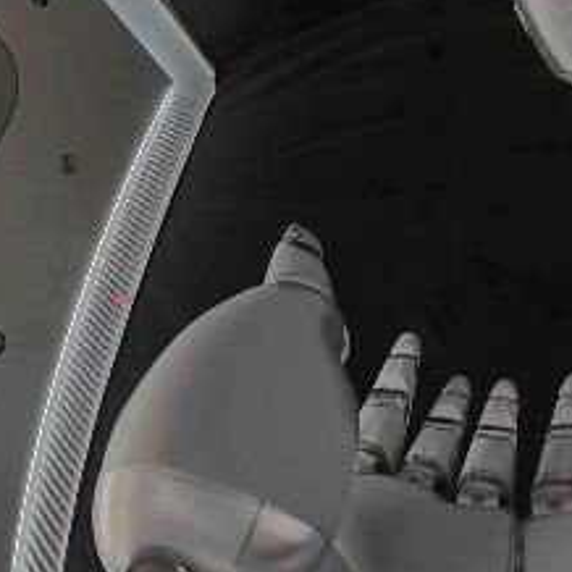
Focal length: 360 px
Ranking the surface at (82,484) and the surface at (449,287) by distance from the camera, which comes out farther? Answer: surface at (82,484)
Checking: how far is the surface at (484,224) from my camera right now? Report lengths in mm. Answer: 678
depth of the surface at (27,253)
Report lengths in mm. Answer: 1127
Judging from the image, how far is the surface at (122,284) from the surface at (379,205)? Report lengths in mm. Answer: 1103
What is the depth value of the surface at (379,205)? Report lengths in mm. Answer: 868
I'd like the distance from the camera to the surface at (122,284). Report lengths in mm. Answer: 1420
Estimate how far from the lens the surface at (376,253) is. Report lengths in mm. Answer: 828
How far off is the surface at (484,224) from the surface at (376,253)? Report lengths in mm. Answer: 262
